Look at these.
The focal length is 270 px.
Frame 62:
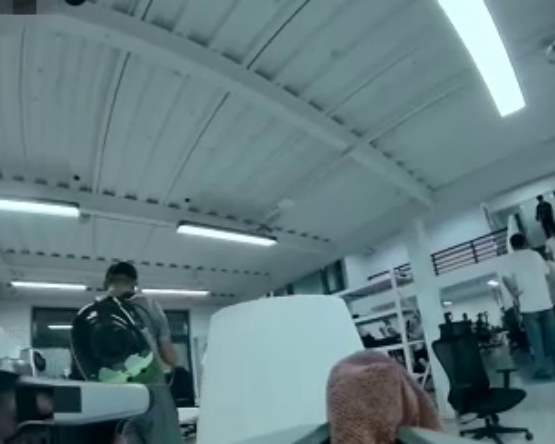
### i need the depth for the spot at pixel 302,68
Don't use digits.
Six feet

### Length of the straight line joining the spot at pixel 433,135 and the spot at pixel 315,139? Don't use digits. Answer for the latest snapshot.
Four feet

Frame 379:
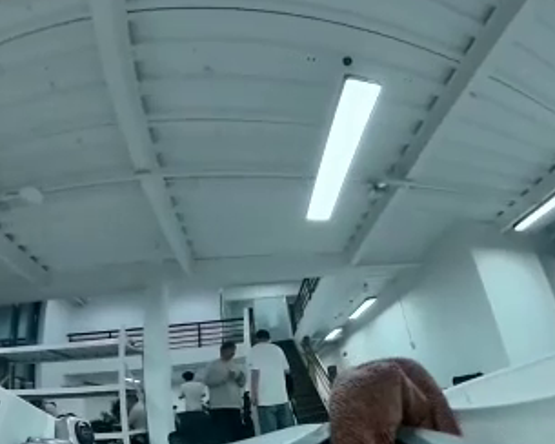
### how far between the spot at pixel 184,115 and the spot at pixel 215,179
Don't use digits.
Two feet

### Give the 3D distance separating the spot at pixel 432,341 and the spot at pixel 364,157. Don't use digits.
Nine feet

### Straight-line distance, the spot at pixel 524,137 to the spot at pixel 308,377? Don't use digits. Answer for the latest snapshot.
Seventeen feet

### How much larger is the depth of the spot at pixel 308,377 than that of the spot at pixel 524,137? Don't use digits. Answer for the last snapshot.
Ten feet

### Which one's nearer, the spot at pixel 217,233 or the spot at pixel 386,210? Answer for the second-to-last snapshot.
The spot at pixel 217,233

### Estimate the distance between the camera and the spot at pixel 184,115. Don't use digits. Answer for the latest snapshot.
Six feet

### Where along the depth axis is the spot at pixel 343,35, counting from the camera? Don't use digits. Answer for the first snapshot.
Six feet

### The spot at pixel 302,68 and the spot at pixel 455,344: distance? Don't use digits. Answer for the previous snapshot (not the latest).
Eight feet

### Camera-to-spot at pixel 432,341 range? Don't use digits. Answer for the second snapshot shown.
Eleven feet

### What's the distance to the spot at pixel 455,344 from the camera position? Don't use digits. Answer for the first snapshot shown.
Six feet

